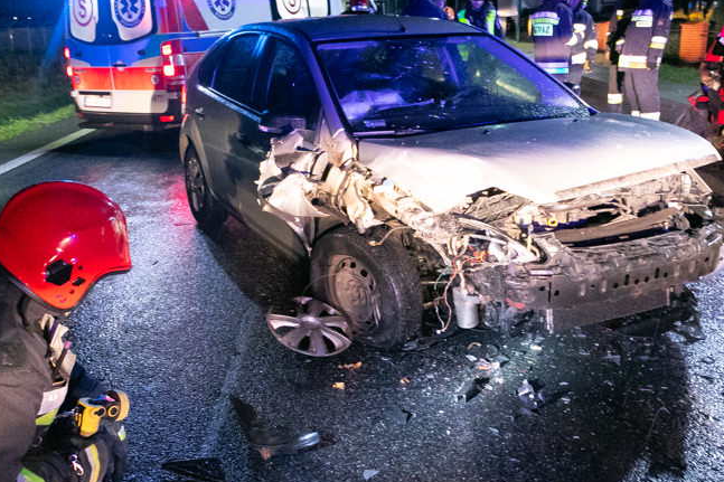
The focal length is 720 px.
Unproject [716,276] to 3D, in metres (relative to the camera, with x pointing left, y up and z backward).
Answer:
(-2.36, -0.24, -4.88)

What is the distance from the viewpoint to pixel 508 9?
14.6m

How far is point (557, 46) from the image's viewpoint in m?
9.27

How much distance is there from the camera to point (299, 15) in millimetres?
11321

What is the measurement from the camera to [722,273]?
16.2 ft

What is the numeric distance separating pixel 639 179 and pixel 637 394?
103 centimetres

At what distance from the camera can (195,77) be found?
593cm

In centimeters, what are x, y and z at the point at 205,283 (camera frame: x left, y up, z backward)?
(109, -30, -500)

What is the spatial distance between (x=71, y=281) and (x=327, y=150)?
6.70 feet

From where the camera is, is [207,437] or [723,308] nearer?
[207,437]

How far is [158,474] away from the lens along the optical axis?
2.93 m

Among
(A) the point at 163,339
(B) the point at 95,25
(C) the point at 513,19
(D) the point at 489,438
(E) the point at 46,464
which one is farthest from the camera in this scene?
(C) the point at 513,19

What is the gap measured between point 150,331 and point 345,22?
7.68ft

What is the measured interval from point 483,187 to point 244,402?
1.53 meters

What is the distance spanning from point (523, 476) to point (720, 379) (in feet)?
4.35

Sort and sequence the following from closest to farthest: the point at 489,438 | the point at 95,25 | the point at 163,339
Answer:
the point at 489,438 < the point at 163,339 < the point at 95,25

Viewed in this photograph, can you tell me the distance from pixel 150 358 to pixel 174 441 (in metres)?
0.88

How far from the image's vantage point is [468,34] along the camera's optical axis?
4924 mm

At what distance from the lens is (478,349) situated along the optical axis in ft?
12.9

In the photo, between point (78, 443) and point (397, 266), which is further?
point (397, 266)

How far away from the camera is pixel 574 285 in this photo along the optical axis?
3278mm

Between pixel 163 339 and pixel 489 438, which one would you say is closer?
pixel 489 438

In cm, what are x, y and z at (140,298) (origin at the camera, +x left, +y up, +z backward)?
(148, -38, -479)
